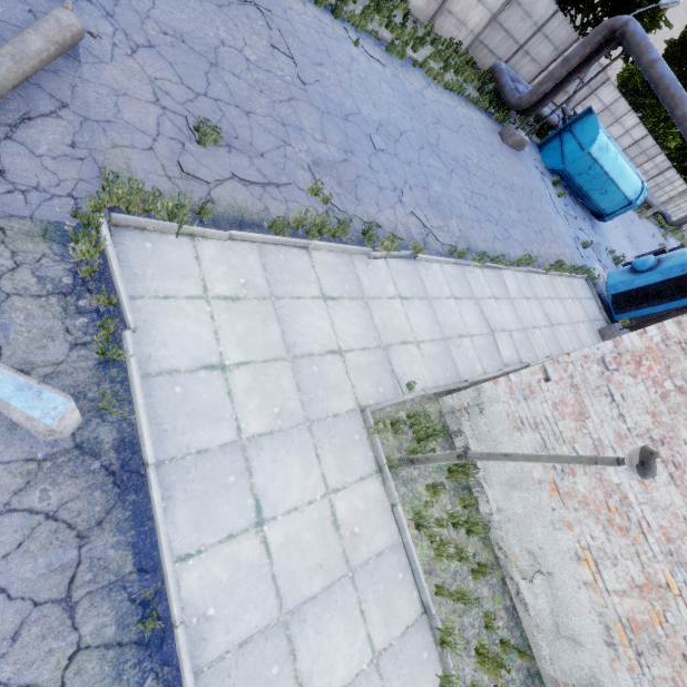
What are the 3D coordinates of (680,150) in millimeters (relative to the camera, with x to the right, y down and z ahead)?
(37218, -21195, 39410)

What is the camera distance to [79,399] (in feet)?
12.0

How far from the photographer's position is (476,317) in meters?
9.02

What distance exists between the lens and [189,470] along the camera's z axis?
13.1ft

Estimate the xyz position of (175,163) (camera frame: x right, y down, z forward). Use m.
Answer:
(-2.56, -2.74, 5.48)

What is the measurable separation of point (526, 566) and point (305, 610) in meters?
3.94

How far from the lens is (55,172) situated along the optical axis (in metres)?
4.39

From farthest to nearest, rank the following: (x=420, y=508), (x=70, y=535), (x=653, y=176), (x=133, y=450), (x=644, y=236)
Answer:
(x=653, y=176), (x=644, y=236), (x=420, y=508), (x=133, y=450), (x=70, y=535)

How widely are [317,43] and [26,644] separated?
1260 centimetres

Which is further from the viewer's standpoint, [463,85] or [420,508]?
[463,85]

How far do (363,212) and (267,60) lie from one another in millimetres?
3975

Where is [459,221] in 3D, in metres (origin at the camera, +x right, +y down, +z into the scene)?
(3.45, -3.63, 10.62)

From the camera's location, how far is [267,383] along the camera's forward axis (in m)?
4.95

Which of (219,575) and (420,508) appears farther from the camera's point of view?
(420,508)

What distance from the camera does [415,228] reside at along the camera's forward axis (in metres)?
8.96

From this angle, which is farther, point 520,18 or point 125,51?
point 520,18

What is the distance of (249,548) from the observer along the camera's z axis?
4.03 metres

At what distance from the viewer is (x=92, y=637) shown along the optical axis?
306 centimetres

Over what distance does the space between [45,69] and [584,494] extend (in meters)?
9.51

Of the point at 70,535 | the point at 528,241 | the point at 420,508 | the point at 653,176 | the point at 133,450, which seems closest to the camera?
the point at 70,535

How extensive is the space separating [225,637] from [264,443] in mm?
1979

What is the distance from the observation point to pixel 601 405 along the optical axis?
488 cm

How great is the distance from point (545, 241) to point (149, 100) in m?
14.6
